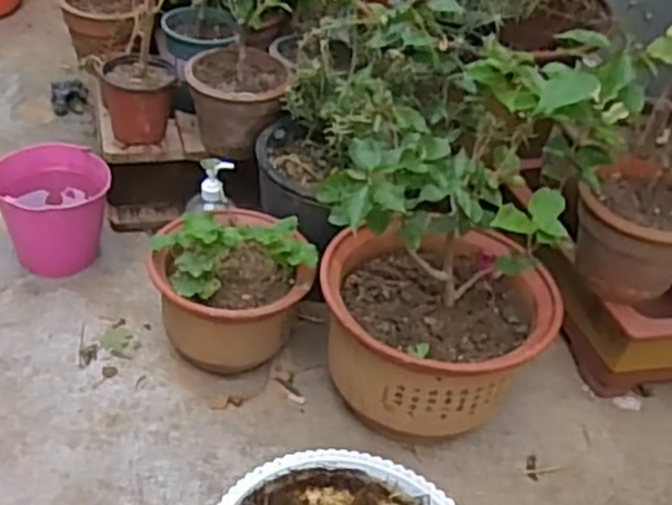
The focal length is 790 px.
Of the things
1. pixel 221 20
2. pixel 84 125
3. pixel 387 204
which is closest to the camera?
pixel 387 204

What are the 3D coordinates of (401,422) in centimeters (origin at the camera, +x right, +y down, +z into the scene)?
(7.8, 20.7, 96.7)

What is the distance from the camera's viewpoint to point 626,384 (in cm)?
115.5

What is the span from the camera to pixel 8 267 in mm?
1210

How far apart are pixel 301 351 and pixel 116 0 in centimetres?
74.0

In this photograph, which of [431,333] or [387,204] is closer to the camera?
[387,204]

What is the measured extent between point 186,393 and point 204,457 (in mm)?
110

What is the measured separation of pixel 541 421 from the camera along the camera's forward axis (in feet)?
3.66

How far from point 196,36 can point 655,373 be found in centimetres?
88.1

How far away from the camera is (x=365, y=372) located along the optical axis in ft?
3.18

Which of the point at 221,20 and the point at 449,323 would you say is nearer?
the point at 449,323

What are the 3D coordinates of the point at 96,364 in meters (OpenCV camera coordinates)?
(-0.340, 0.159, 1.077)

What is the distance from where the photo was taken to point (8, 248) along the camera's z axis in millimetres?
1245

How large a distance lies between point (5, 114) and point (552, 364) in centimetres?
116.2

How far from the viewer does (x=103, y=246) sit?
1277mm

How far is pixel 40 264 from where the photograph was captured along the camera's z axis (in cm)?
119.6

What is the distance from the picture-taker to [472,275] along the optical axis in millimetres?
1058

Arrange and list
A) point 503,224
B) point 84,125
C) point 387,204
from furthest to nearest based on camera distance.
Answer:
point 84,125 > point 503,224 > point 387,204

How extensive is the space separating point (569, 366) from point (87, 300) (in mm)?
731

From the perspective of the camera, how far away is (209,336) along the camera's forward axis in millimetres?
1007

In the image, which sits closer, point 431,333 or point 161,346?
point 431,333

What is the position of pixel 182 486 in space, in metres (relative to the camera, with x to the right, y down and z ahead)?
(-0.189, 0.289, 0.944)

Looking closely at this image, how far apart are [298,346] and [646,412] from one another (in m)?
0.50
